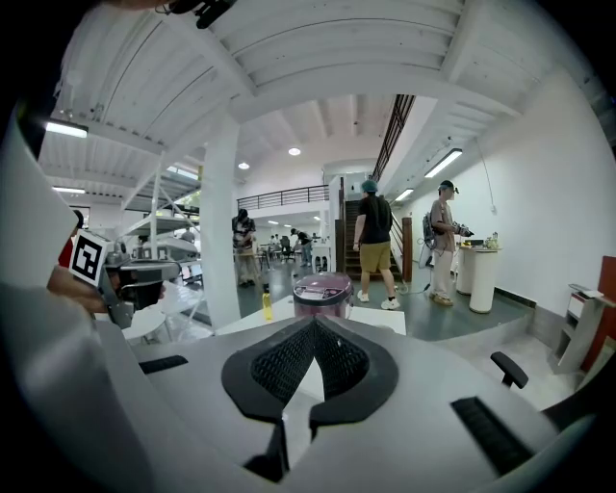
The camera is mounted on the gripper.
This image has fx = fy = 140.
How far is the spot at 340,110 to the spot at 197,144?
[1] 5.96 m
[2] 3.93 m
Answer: 1
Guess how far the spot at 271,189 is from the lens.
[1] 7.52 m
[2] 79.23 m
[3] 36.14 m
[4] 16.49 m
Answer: 1
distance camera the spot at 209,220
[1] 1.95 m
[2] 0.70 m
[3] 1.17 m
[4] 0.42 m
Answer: 3
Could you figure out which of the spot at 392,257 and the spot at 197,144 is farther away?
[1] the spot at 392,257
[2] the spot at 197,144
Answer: 1
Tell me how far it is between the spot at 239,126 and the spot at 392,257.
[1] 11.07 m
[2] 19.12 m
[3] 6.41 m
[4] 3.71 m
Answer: 4
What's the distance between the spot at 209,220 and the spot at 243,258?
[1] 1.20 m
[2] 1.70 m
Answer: 2
